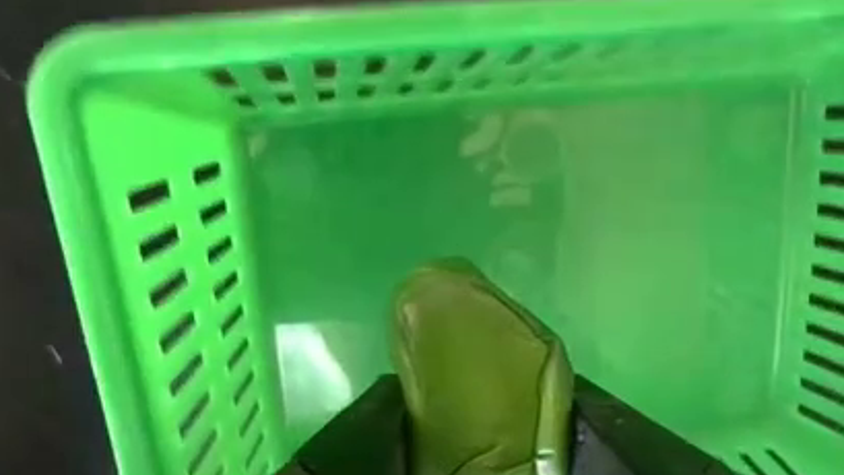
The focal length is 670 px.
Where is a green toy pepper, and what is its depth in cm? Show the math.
Pixel: (479, 356)
Edge pixels: (409, 417), (568, 420)
Apparent size = sqrt((568 - 409)**2 + (420 - 417)**2) = 159 px
True size ~ 2.2 cm
Depth = focal length * true size / apparent size = 670 * 2.2 / 159 = 9.3 cm
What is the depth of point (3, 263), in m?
0.13
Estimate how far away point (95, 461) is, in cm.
14.8
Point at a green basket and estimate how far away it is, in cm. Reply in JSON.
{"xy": [750, 170], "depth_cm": 15.4}
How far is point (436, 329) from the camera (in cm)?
9.1
